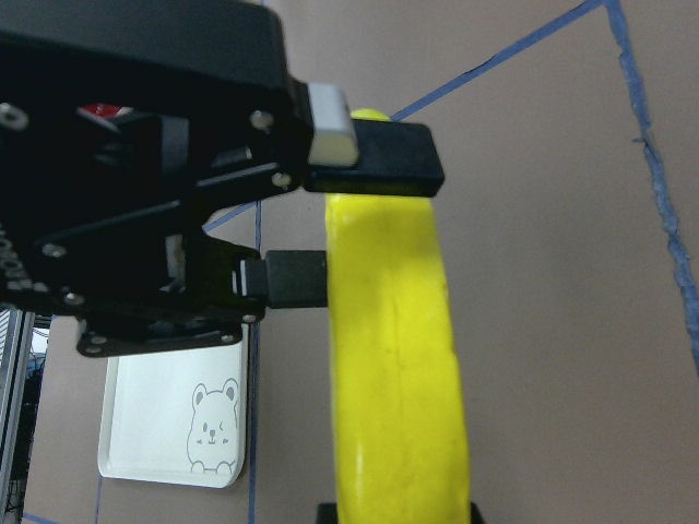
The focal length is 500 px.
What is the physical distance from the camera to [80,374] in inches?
35.99

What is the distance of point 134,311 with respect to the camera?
15.5 cm

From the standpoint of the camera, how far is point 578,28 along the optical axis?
13.45 inches

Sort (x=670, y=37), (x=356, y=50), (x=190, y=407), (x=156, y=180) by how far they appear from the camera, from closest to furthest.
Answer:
1. (x=156, y=180)
2. (x=670, y=37)
3. (x=356, y=50)
4. (x=190, y=407)

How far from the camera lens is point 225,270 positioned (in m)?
0.186

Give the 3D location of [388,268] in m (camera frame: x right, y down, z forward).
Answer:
(0.011, 0.002, 0.145)

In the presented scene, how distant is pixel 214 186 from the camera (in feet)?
0.388

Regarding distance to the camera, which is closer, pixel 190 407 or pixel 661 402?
pixel 661 402

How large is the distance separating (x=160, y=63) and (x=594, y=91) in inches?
12.17

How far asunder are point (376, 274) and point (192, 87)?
0.071m

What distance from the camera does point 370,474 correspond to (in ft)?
0.405

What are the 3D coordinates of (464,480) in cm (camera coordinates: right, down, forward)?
(2.9, 5.6, 12.8)

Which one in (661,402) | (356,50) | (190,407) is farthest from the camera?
(190,407)

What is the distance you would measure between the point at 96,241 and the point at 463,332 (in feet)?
0.914

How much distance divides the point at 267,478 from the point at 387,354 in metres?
0.400

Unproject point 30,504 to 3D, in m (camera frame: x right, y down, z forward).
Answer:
(-0.624, 0.476, 0.975)

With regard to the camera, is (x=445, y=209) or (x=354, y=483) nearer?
(x=354, y=483)

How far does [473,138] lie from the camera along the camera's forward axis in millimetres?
387

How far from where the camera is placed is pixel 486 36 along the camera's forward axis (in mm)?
397

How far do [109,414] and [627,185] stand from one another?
0.764 meters

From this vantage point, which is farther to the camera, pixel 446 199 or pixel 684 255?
pixel 446 199

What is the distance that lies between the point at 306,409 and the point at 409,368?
34.8cm

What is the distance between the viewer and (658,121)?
0.961 feet
